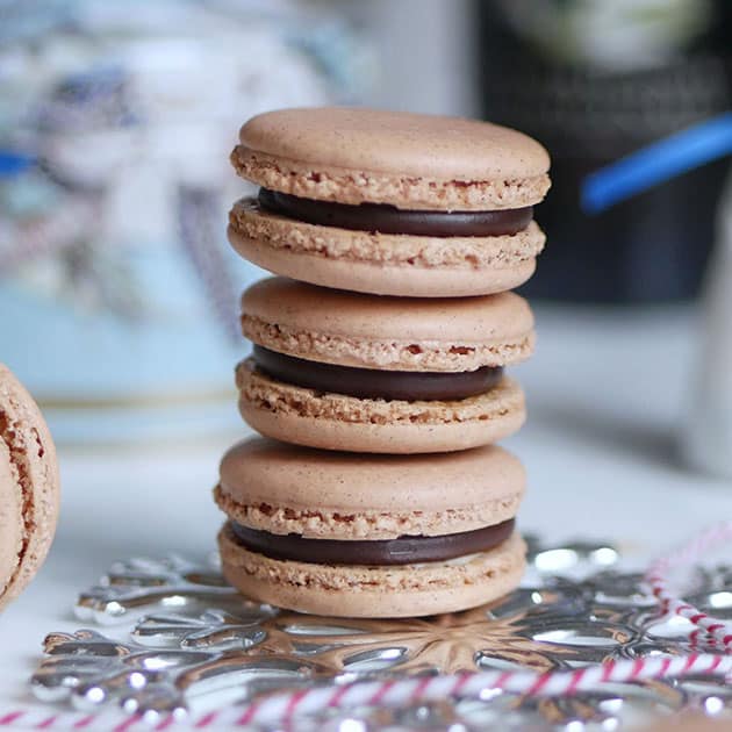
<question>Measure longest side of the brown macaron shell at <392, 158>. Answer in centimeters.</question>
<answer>4 cm</answer>
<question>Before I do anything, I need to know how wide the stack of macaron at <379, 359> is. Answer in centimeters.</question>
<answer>4 cm</answer>
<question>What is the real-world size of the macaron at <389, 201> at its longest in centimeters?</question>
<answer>4 cm</answer>
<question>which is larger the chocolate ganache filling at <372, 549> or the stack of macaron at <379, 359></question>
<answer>the stack of macaron</answer>
